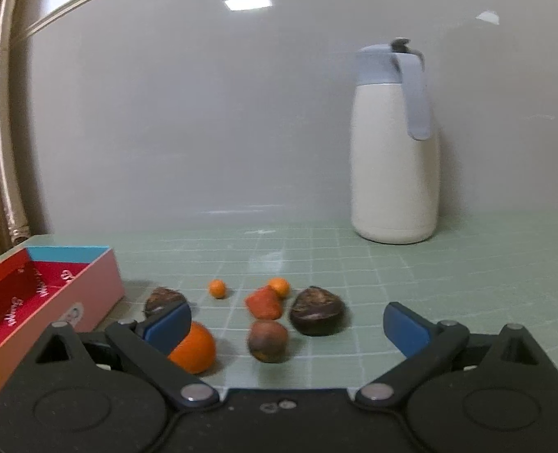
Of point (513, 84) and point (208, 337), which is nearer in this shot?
point (208, 337)

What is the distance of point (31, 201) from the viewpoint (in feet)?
1.919

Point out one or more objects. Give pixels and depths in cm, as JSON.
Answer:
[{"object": "dark round fruit", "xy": [316, 310], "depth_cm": 22.6}, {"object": "small brown fruit", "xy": [267, 340], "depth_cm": 19.8}, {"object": "grey-blue lid", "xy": [377, 68], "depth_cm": 32.7}]

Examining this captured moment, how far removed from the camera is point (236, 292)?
30.3 cm

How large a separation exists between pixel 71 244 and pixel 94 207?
0.127 metres

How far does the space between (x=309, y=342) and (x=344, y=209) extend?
12.67 inches

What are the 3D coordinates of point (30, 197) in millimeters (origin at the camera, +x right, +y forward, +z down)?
(-631, 582, -77)

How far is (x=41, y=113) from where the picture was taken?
1.717 feet

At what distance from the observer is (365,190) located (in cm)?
38.3

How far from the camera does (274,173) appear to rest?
1.666 ft

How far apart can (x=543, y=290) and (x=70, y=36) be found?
927 mm

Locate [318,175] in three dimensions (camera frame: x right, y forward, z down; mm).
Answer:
(66, 500, -85)

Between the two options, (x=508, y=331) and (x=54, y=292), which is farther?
(x=54, y=292)

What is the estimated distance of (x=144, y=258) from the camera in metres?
0.400

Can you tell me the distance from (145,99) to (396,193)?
0.458 metres

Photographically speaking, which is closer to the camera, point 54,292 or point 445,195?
point 54,292

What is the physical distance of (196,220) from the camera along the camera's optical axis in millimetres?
552

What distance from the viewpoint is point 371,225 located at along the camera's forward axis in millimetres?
389
